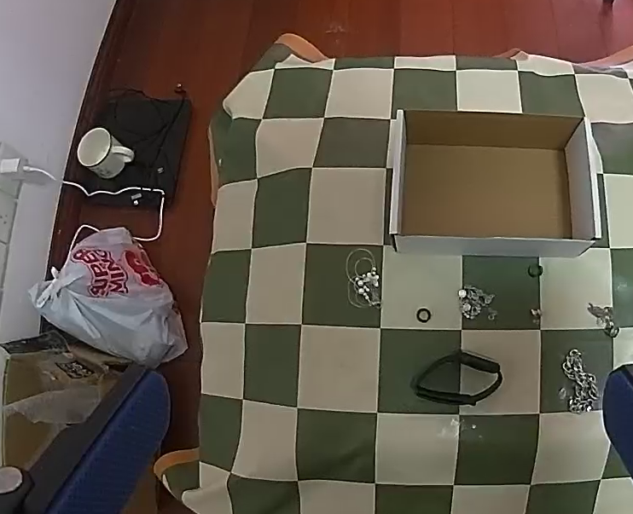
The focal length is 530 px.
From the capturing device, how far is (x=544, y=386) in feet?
1.46

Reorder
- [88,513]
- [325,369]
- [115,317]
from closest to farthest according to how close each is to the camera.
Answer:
[88,513]
[325,369]
[115,317]

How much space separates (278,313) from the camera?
521mm

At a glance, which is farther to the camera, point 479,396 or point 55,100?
point 55,100

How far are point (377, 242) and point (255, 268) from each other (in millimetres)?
135

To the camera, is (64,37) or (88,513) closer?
(88,513)

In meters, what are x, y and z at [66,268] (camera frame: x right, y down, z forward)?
(-0.446, 0.026, 0.859)

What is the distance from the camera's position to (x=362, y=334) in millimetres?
488

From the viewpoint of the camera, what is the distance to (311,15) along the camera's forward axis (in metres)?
1.16

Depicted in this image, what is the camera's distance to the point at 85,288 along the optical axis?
0.87m

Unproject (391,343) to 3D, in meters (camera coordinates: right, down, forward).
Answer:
(0.069, 0.081, 0.482)

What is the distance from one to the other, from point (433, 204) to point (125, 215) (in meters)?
0.81

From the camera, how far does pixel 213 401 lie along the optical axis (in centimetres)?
55.2

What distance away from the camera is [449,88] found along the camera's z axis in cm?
57.3

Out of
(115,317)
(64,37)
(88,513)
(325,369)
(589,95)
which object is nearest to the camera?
(88,513)

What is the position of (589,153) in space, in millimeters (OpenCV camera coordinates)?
(241, -89, 411)

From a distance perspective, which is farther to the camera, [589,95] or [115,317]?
[115,317]

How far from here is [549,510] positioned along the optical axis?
17.55 inches

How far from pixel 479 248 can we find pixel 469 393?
0.442 ft

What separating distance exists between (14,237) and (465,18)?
3.587 ft

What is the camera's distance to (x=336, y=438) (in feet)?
1.55

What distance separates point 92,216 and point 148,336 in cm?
35.4

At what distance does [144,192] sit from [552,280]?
88.2 centimetres
